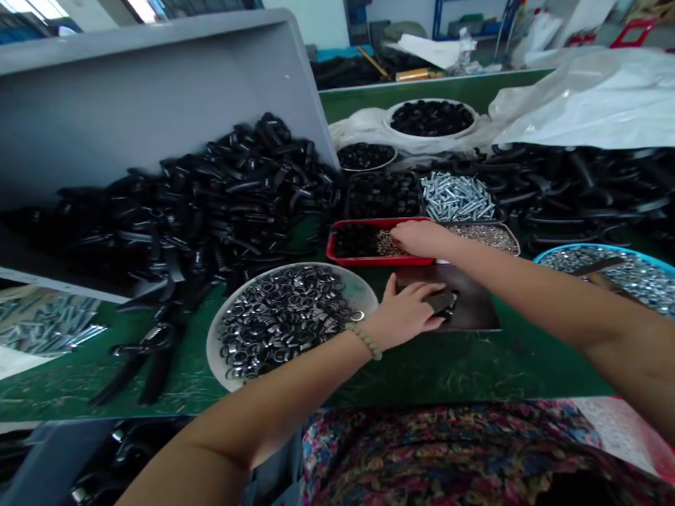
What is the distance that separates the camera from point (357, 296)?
1.422 ft

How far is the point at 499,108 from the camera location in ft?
1.945

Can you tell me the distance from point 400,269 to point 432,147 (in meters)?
0.440

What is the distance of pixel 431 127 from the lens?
1.971 feet

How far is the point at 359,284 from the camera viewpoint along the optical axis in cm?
43.5

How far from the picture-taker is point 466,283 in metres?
0.384

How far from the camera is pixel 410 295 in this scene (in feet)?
1.099

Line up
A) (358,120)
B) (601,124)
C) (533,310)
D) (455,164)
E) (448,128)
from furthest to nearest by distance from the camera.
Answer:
(358,120) > (448,128) > (455,164) > (601,124) > (533,310)

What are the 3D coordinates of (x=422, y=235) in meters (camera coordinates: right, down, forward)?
(0.135, -0.037, 0.348)

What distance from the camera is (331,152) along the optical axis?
1.931 feet

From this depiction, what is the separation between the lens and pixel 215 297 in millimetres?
490

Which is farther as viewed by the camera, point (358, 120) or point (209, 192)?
point (358, 120)

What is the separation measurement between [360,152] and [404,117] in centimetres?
21.3

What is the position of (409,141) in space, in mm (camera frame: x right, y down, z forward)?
(205, -418, 624)

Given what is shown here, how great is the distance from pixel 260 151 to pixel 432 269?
49.7 centimetres

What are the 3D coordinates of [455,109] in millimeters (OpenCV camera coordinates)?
(357, -576, 641)

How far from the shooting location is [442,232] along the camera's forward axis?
1.109 ft

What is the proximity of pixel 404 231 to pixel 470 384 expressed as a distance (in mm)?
306

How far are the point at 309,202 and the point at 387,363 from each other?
46.8cm

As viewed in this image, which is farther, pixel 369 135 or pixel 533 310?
pixel 369 135

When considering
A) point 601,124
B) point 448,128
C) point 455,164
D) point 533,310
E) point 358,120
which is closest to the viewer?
point 533,310

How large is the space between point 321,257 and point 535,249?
423mm

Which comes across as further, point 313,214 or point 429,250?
point 313,214
